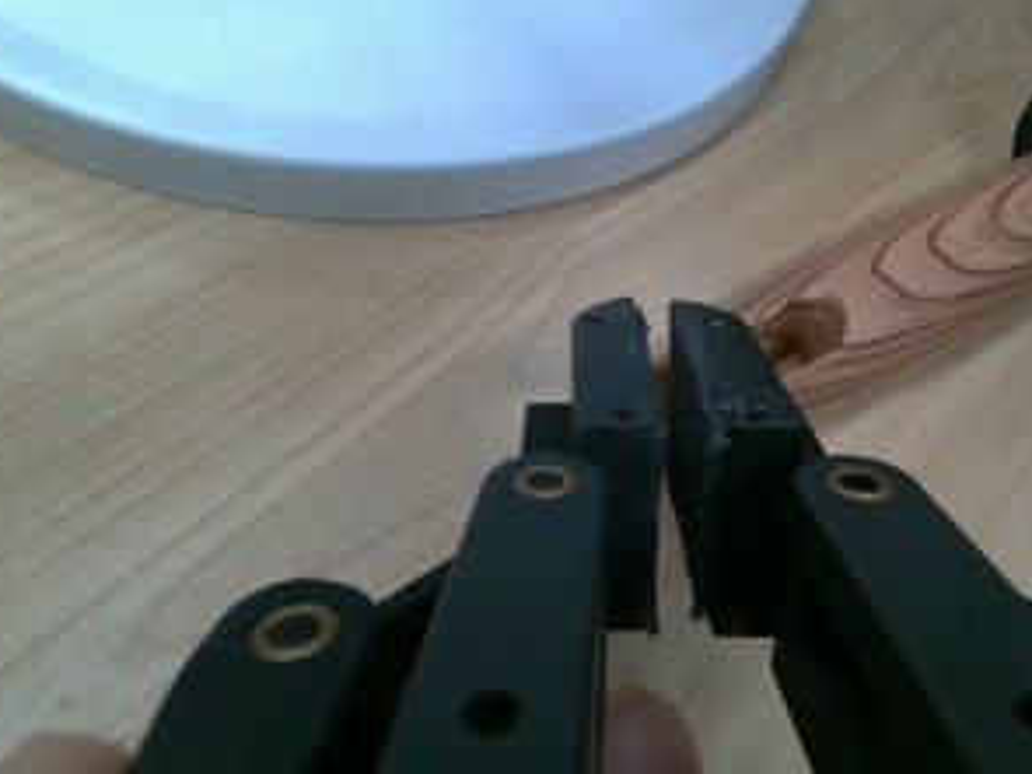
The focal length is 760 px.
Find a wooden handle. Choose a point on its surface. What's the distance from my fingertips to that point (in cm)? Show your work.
Where the fingertips would meet: at (645, 367), depth ≈ 11.2 cm
Wooden handle: at (960, 257), depth ≈ 12.5 cm
Ahead = object depth − fingertip depth = 12.5 − 11.2 = 1.3 cm
Right of the fingertips ≈ 5.3 cm
Down from the fingertips ≈ -1.8 cm
Distance = √(ahead² + right² + down²) = √(1.3² + 5.3² + (-1.8)²) = 5.7 cm
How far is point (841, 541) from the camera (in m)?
0.061
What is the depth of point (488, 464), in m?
0.107
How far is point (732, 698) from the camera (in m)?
0.098
